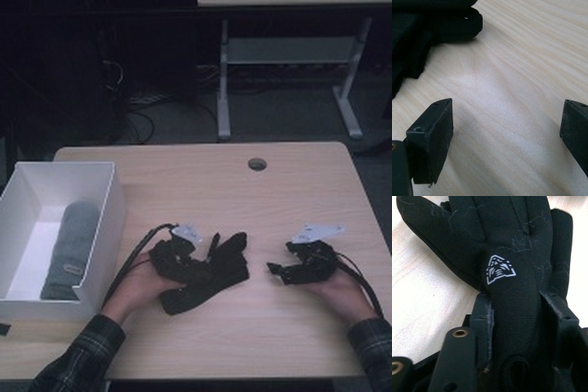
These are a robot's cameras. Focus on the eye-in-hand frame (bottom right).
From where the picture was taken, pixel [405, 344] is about 0.104 m away.
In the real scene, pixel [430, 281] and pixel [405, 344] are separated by 0.041 m, point to point.
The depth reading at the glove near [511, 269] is 0.087 m.
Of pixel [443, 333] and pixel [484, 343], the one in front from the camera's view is pixel [484, 343].
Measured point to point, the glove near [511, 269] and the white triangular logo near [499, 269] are 0.006 m apart.
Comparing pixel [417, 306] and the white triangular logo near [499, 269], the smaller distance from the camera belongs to the white triangular logo near [499, 269].
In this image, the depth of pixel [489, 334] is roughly 0.075 m.
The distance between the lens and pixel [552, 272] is 0.112 m.
